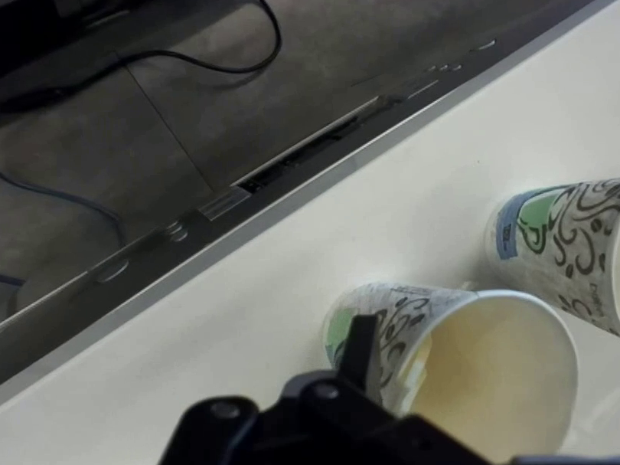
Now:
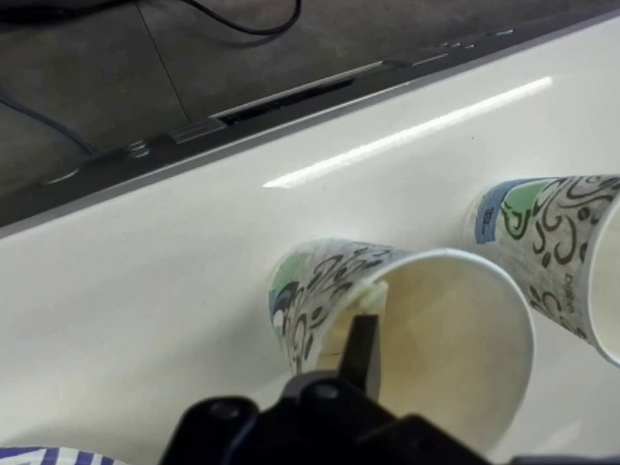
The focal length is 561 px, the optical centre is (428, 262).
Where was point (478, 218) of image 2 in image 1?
[497, 236]
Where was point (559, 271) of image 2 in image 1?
[583, 281]
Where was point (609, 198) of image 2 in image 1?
[617, 207]
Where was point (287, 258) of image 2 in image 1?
[334, 312]
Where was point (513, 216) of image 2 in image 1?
[530, 231]
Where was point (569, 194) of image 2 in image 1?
[580, 206]
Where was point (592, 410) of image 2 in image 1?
out of view
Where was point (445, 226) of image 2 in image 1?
[468, 245]
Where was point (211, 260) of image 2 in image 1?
[265, 325]
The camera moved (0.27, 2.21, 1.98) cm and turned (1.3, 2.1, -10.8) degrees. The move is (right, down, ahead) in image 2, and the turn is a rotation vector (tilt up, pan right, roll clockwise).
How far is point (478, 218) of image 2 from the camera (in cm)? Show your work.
Same point in image 1: (497, 236)
Lens distortion: small
Corrected for the turn = (497, 236) rotated by (-1.3, -2.1, 10.8) degrees = (479, 260)
Parallax in y = 260 - 218 = 42 px
Pixels from centre = 260 - 262 = -2 px
Depth = (focal length * move down - pixels from centre * move ahead) / parallax = (561 * 2.21 - (-2) * 1.98) / 42 = (1239.81 - (-3.96)) / 42 = 1243.77 / 42 = 29.6 cm
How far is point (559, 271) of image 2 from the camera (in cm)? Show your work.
Same point in image 1: (583, 281)
Lens distortion: small
Corrected for the turn = (583, 281) rotated by (-1.3, -2.1, 10.8) degrees = (554, 320)
Parallax in y = 320 - 271 = 49 px
Pixels from centre = 320 - 262 = 58 px
Depth = (focal length * move down - pixels from centre * move ahead) / parallax = (561 * 2.21 - 58 * 1.98) / 49 = (1239.81 - 114.84) / 49 = 1124.97 / 49 = 23.0 cm
